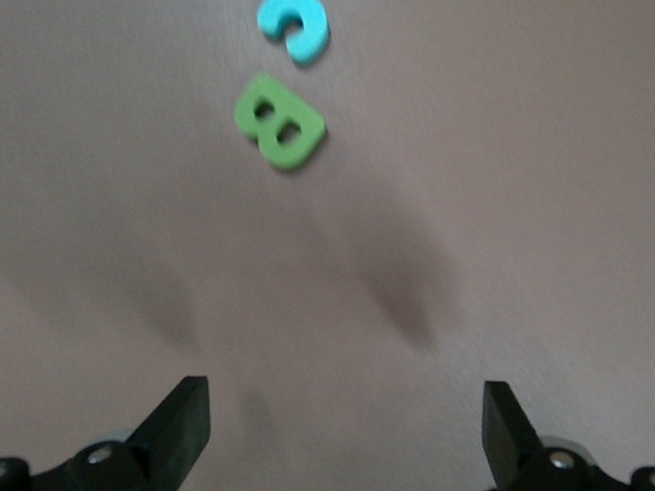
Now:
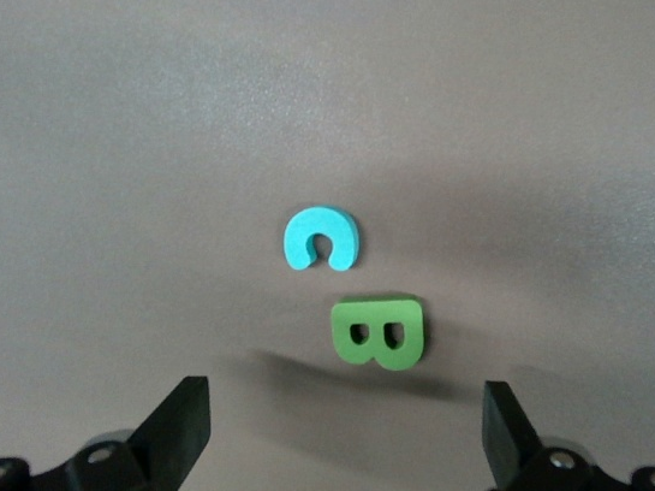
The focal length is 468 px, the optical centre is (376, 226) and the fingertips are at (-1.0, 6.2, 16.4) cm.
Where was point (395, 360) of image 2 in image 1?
[273, 153]
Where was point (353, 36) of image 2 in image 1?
out of view
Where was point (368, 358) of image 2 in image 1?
[253, 131]
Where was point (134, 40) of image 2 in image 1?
out of view
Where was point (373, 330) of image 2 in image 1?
[275, 115]
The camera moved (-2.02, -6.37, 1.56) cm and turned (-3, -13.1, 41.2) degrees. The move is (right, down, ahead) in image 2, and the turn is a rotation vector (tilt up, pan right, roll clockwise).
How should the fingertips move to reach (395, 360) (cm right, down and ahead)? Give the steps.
Match in image 1: (273, 153)
Lens distortion: small
Corrected for the turn = (273, 153) rotated by (3, 13.1, -41.2) degrees = (343, 180)
Parallax in y = 180 − 360 = -180 px
Pixels from centre = 180 − 226 = -46 px
Depth = (focal length × move down − pixels from centre × move ahead) ÷ parallax = (468 × (-6.37) − (-46) × 1.56) ÷ (-180) = (-2981.16 − (-71.76)) ÷ (-180) = -2909.4 ÷ (-180) = 16.2 cm
Right of the camera = (x − centre x) × depth ÷ focal length = (395 − 376) × 16.2 ÷ 468 = 0.7 cm
Down from the camera = (y − centre y) × depth ÷ focal length = (360 − 226) × 16.2 ÷ 468 = 4.6 cm
From the fingertips = (right, down, depth) − fingertips = (0.7, 4.6, 16.2) − (-1.0, 6.2, 16.4) = (1.7, -1.6, -0.2) cm
Is that point where the fingertips would close? maybe
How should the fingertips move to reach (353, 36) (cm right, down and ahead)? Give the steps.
Match in image 1: out of view, so can't triangulate
Depth ≈ 15.4 cm
Right of the camera = (x − centre x) × depth ÷ focal length = (353 − 376) × 15.4 ÷ 468 = -0.8 cm
Down from the camera = (y − centre y) × depth ÷ focal length = (36 − 226) × 15.4 ÷ 468 = -6.3 cm
From the fingertips = (right, down, depth) − fingertips = (-0.8, -6.3, 15.4) − (-1.0, 6.2, 16.4) = (0.2, -12.5, -1.0) cm
Is that point where the fingertips would close? no
